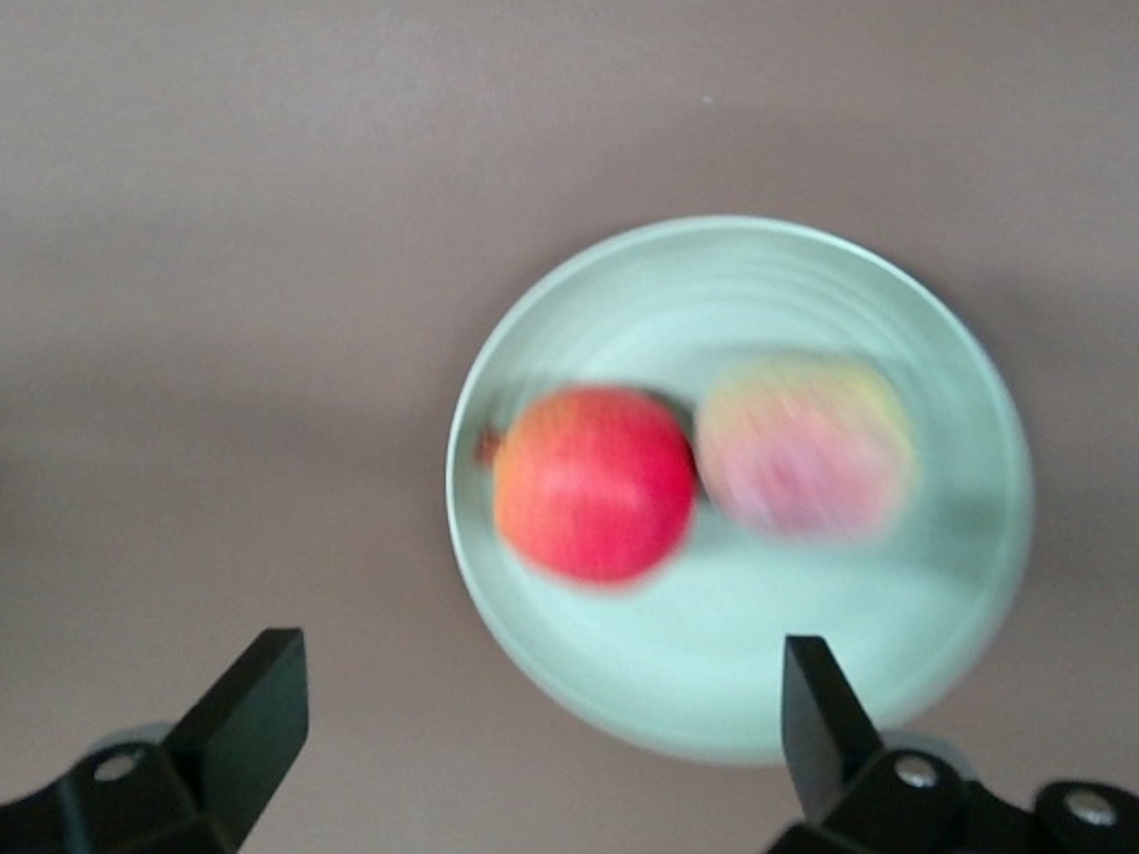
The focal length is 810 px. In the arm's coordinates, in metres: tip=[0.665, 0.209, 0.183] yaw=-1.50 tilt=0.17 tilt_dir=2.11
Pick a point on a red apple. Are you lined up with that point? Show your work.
Red apple: at (593, 467)
Going straight down, the gripper lands at: (624, 459)
Gap right in the picture ~ -0.011 m
Gap up in the picture ~ -0.002 m
Picture right, in the arm's axes = (cos(yaw), sin(yaw)) = (cos(-1.50), sin(-1.50)) = (0.071, -0.997)
Picture up, in the arm's axes = (-sin(yaw), cos(yaw)) = (0.997, 0.071)
Move = gap right * picture right + gap up * picture up = -0.011 * (0.071, -0.997) + (-0.002) * (0.997, 0.071) = (-0.003, 0.011) m
New position = tip + move = (0.665, 0.209) + (-0.003, 0.011) = (0.662, 0.220) m
Distance to move = sqrt((-0.003)**2 + 0.011**2) = 0.011 m
Lined up (within 0.02 m)? 0.011 < 0.02, so yes
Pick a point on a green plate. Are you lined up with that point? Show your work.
Green plate: at (668, 662)
Going straight down, the gripper lands at: (624, 459)
Gap right in the picture ~ 0.012 m
Gap up in the picture ~ -0.111 m
Picture right, in the arm's axes = (cos(yaw), sin(yaw)) = (cos(-1.50), sin(-1.50)) = (0.071, -0.997)
Picture up, in the arm's axes = (-sin(yaw), cos(yaw)) = (0.997, 0.071)
Move = gap right * picture right + gap up * picture up = 0.012 * (0.071, -0.997) + (-0.111) * (0.997, 0.071) = (-0.110, -0.020) m
New position = tip + move = (0.665, 0.209) + (-0.110, -0.020) = (0.555, 0.189) m
Distance to move = sqrt((-0.110)**2 + (-0.020)**2) = 0.112 m
Lined up (within 0.02 m)? 0.112 >= 0.02, so no
